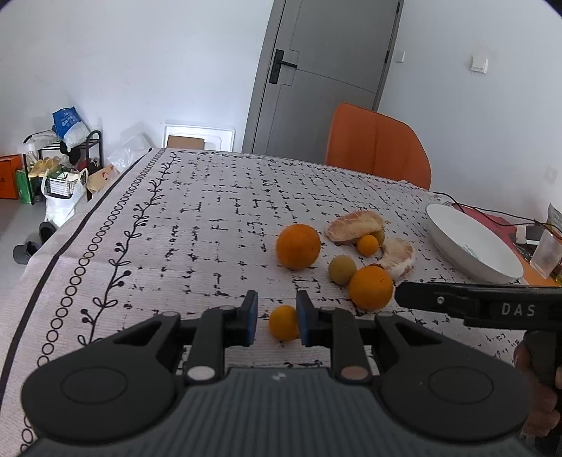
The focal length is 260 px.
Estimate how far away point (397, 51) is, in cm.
134.9
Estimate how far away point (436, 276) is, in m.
0.277
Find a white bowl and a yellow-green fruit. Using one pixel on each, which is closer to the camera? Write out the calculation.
White bowl: pixel (492, 256), depth ≈ 34.8 cm
Yellow-green fruit: pixel (342, 267), depth ≈ 22.7 cm
Compare the depths: 22.7 < 34.8
Closer to the camera: yellow-green fruit
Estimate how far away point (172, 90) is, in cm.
136.1
